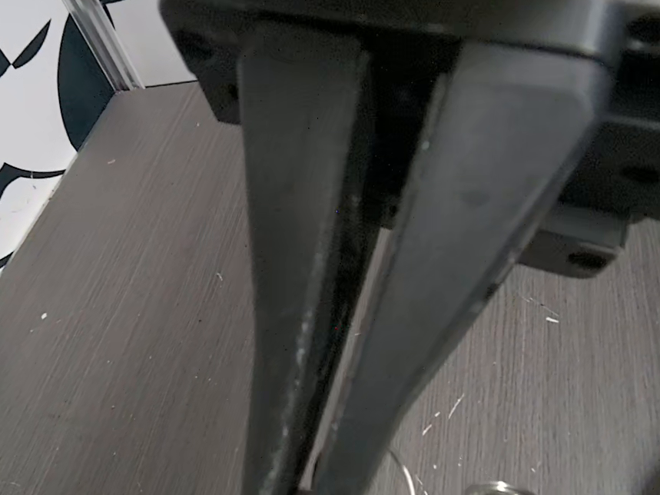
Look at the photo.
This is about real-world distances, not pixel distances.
The distance of the spot at column 266, row 284 from the spot at column 593, row 28 is about 5.7 centimetres.
Out of the spot at column 95, row 221 and the spot at column 109, row 151, the one further from the camera is the spot at column 109, row 151.
Of the spot at column 638, row 407 and the spot at column 266, row 284, the lower depth value goes to the spot at column 266, row 284.
The camera is separated from the spot at column 610, row 474 by 33.5 centimetres.
In the comparison between the spot at column 10, row 381 and the spot at column 593, row 28, the closer to the camera is the spot at column 593, row 28.
